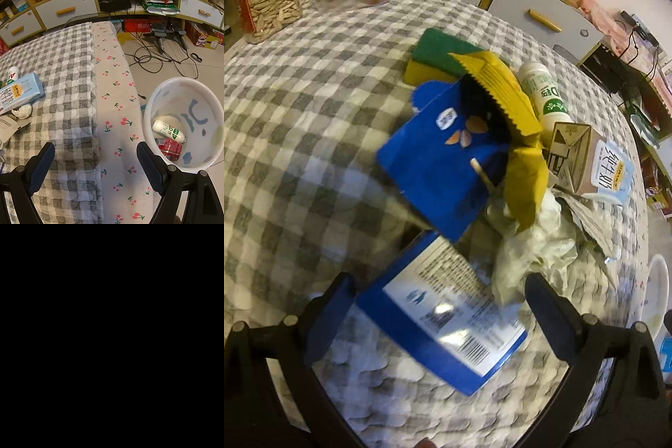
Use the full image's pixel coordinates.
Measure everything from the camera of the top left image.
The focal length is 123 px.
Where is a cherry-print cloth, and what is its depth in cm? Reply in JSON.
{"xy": [115, 94], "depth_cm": 21.2}
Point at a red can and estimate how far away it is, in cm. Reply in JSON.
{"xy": [170, 147], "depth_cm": 27.4}
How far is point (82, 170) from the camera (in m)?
0.164
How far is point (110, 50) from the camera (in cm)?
26.1
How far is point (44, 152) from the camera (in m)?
0.089
